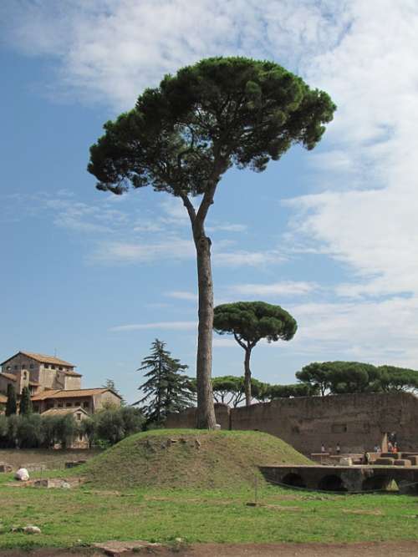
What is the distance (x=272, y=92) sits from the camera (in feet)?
56.2

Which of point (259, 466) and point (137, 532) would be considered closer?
point (137, 532)

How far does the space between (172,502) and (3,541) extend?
4.52 metres

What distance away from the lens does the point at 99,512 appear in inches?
372

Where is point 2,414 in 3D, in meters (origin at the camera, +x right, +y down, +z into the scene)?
(-12.49, 8.26, 37.69)

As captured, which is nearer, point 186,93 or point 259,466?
point 259,466

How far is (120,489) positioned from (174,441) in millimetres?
2230

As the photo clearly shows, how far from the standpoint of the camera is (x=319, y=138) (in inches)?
757

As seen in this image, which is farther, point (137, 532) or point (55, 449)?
point (55, 449)

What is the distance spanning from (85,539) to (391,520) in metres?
4.33

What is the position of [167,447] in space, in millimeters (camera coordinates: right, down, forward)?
(-980, 3999, 14719)

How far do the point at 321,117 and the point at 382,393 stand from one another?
40.2 feet

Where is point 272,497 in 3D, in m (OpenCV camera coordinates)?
(1.21, 4.14, 11.76)

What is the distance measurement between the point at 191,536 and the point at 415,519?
3.47 metres

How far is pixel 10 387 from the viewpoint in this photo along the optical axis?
1638 inches

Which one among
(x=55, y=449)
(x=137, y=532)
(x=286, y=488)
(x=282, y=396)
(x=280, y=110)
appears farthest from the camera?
(x=282, y=396)

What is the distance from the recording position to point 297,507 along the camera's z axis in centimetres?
1023

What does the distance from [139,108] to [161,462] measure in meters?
10.1

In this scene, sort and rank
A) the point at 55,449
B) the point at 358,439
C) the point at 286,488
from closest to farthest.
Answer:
the point at 286,488 → the point at 358,439 → the point at 55,449

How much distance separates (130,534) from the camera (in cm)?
732

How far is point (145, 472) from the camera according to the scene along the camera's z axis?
13.7 metres

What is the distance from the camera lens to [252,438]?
15680mm

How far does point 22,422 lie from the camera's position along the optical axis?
3384cm
